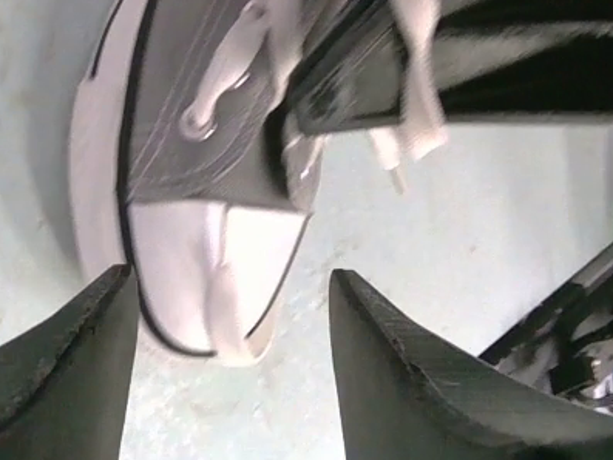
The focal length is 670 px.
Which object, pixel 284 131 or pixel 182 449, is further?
pixel 182 449

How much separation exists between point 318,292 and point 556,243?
0.652 feet

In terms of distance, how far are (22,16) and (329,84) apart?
96 mm

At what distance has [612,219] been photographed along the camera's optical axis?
1.543ft

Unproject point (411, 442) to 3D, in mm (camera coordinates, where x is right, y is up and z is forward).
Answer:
(12, -25, 81)

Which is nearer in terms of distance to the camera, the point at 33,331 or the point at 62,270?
the point at 33,331

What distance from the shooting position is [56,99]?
0.196m

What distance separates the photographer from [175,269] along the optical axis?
0.190 m

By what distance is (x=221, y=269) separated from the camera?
19.8cm

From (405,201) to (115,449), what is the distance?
220 millimetres

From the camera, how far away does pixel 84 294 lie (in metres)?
0.124

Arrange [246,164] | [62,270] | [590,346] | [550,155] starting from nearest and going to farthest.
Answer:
1. [246,164]
2. [62,270]
3. [550,155]
4. [590,346]

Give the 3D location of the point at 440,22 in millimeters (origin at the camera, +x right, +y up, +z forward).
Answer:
(30, 47, 150)

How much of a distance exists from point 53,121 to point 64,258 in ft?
0.148

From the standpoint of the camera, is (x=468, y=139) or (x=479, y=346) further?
(x=479, y=346)

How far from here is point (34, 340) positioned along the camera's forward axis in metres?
0.097

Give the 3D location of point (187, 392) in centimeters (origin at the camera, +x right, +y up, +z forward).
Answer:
(-4.8, -6.4, 26.2)

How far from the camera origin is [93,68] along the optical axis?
191 mm

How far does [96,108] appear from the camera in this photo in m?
0.185

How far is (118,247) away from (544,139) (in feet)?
0.912

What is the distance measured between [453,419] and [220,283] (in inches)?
5.29

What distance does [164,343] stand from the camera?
199mm

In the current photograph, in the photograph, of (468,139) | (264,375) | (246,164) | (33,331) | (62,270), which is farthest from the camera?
(468,139)
